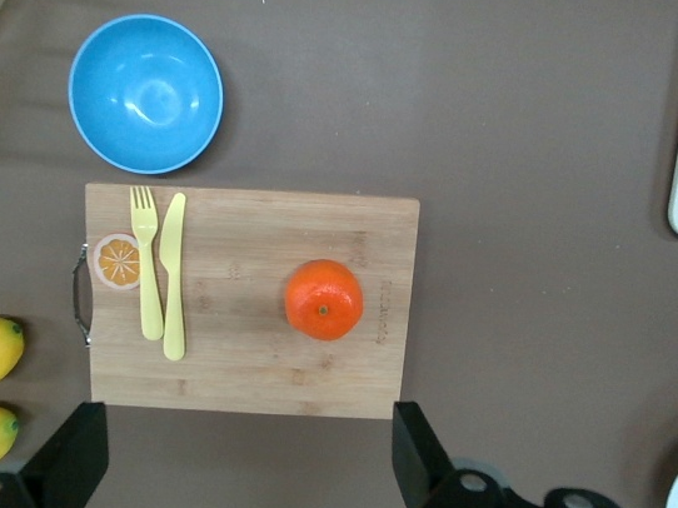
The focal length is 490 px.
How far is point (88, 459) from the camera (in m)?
0.136
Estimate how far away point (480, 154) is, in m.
0.483
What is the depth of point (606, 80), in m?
0.469
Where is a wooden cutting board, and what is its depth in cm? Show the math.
Position in the image: (248, 362)
Edges: (93, 293), (407, 309)
Size in pixels = √((407 − 93)² + (309 − 293)²) = 314 px
True size ≈ 32.4 cm
Depth = focal length × true size / size in pixels = 490 × 32.4 / 314 = 50.6 cm
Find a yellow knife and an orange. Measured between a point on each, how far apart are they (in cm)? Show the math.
Yellow knife: pixel (173, 223), depth ≈ 47.9 cm
Orange: pixel (323, 299), depth ≈ 43.7 cm
Difference across the image ≈ 16.0 cm
Depth difference = 47.9 − 43.7 = 4.2 cm
Straight-line distance = √(difference across the image² + depth difference²) = √(16.0² + 4.2²) = 16.5 cm
